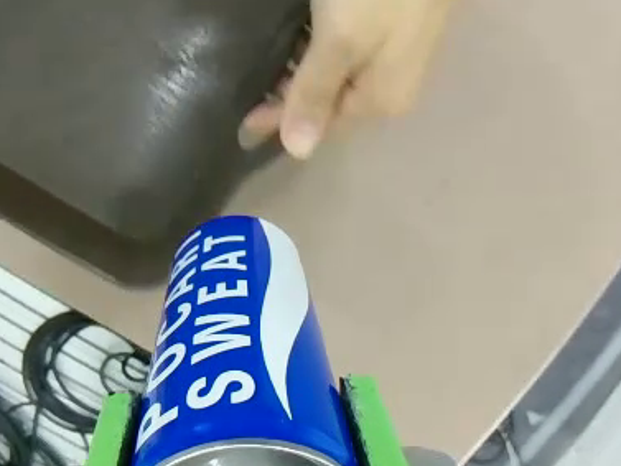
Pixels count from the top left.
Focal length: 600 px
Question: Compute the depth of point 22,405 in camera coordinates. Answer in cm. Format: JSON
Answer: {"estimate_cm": 70.1}

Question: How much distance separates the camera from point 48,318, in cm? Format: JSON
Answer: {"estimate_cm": 67.0}

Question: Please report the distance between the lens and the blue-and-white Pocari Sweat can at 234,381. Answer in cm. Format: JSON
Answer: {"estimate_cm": 11.8}

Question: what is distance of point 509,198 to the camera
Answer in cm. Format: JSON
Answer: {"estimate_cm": 54.7}

